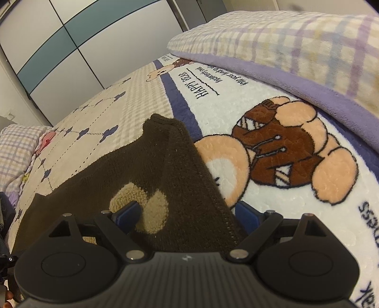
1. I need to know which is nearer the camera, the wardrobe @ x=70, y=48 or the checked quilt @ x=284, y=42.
The checked quilt.
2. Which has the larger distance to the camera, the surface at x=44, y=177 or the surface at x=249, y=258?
The surface at x=44, y=177.
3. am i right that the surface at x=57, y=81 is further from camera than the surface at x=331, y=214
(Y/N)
Y.
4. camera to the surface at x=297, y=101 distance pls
19.8cm.
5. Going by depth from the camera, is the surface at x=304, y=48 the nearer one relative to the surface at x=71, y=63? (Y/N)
Y.
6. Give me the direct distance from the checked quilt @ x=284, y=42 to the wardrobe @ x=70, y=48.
167.2cm.
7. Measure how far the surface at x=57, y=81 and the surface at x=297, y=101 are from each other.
184.7cm.
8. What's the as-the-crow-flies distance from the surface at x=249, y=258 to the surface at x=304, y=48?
26.3cm.
